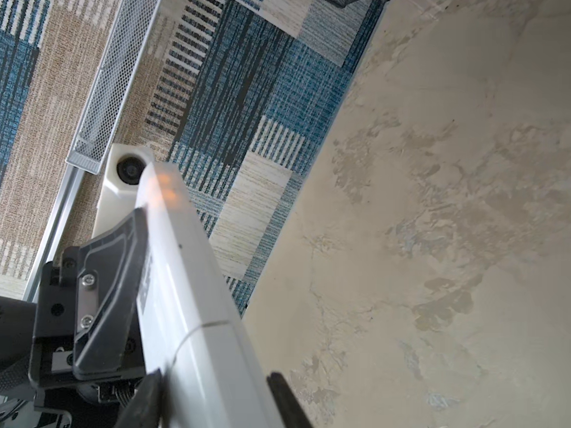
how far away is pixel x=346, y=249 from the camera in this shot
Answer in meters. 0.474
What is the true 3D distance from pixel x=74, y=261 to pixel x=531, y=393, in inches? 12.7
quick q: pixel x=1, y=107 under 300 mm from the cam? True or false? false
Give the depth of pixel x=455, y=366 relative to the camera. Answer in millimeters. 320
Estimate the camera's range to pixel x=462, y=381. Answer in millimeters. 312
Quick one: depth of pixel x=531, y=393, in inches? 10.8
